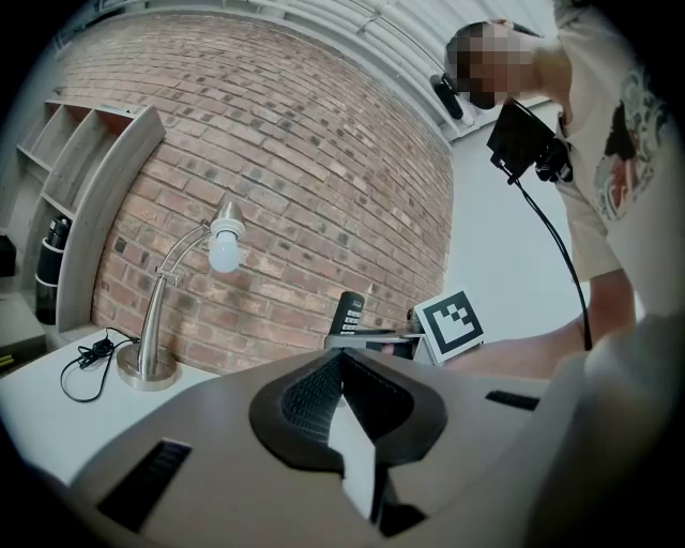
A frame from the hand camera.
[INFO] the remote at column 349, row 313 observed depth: 0.226 metres
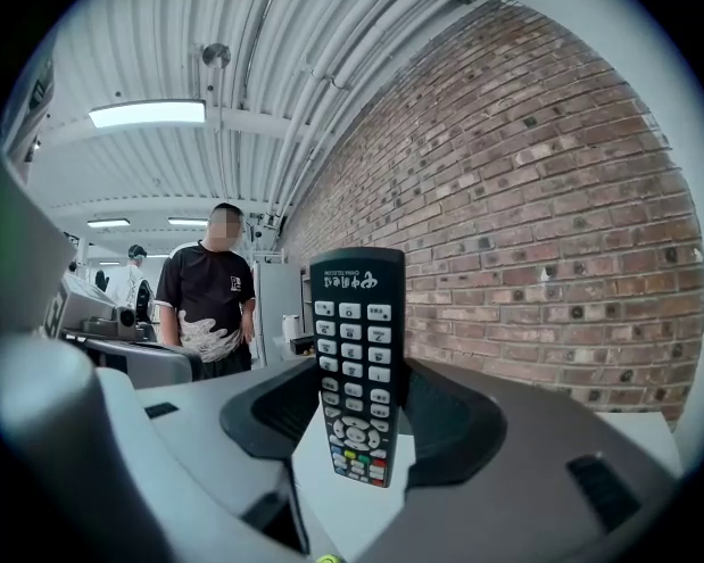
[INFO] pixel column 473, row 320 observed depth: 0.509 metres
